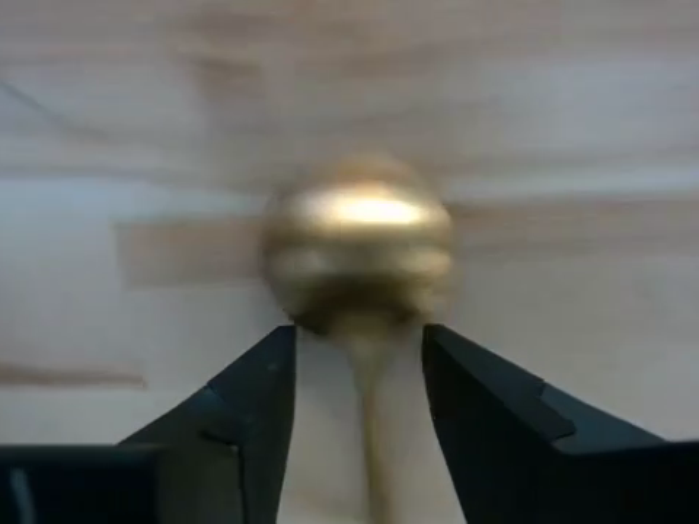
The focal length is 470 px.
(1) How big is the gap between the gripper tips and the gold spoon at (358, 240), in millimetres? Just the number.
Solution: 28
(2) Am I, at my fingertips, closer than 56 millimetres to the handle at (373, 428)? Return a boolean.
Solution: True
